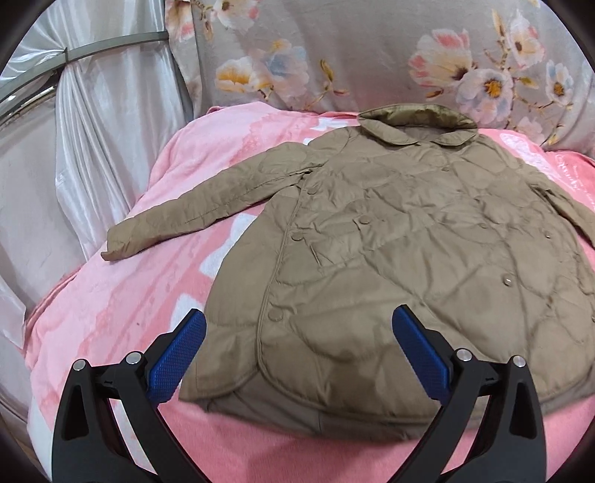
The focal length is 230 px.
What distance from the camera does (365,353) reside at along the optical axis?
13.3 cm

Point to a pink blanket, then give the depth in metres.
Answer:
(130, 297), 0.248 metres

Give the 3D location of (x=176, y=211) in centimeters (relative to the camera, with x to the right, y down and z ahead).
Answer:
(-21.4, -5.4, 36.5)

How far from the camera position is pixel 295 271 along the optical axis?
21.4 cm

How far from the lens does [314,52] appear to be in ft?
1.444

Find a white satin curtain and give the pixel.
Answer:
[93,130]

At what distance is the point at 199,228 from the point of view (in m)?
0.328

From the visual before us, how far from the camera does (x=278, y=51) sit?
458 millimetres

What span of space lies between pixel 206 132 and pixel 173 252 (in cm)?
36.7

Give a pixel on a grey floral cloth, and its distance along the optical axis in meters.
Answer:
(372, 56), 0.400 meters

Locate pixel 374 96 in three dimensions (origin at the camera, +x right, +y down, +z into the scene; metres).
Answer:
(0.209, -0.394, 0.505)

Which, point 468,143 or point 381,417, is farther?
point 468,143

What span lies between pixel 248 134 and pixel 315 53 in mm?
288

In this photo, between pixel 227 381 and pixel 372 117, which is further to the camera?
pixel 372 117

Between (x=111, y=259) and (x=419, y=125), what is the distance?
692 mm

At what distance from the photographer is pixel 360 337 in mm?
143

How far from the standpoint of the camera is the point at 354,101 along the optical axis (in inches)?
21.53

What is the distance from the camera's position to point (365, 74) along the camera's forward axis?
0.454 m

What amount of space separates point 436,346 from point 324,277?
13.5cm

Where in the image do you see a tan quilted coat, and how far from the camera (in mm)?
[391, 245], 207 mm
